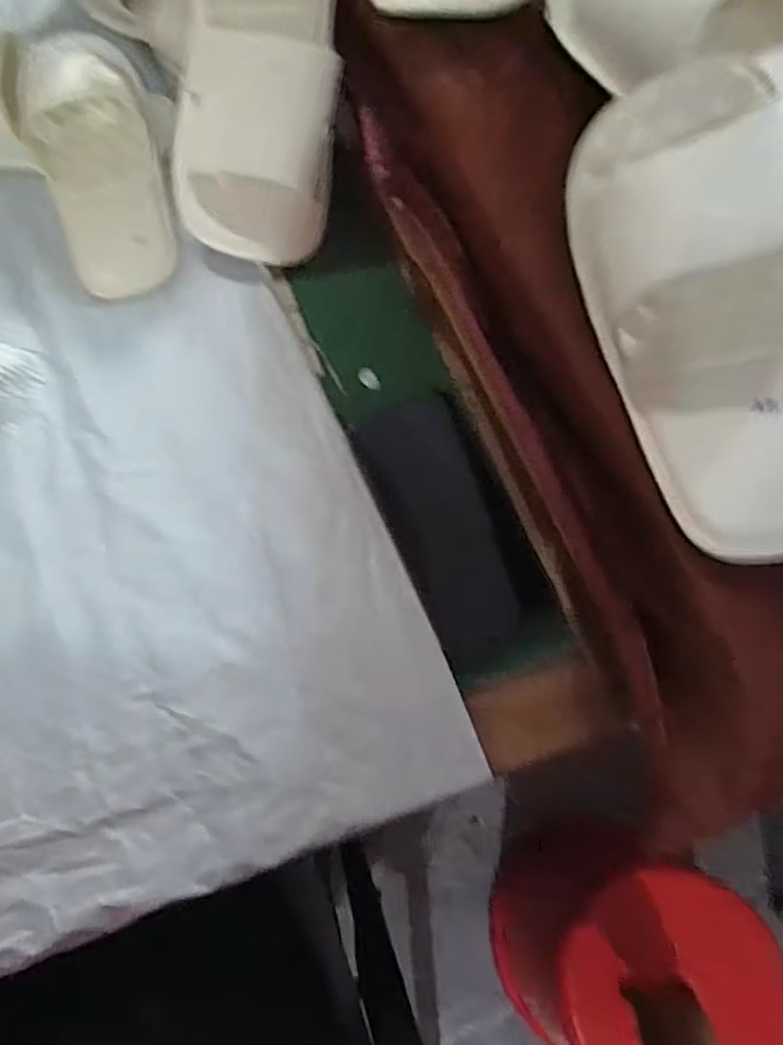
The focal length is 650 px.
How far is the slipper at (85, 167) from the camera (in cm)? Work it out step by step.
Edges: (45, 35), (151, 292)
Physical size across the line of sight ≈ 21.5 cm
Apparent size = √((151 − 45)² + (292 − 35)²) = 278 px
Depth = focal length × physical size / apparent size = 650 × 21.5 / 278 = 50.3 cm
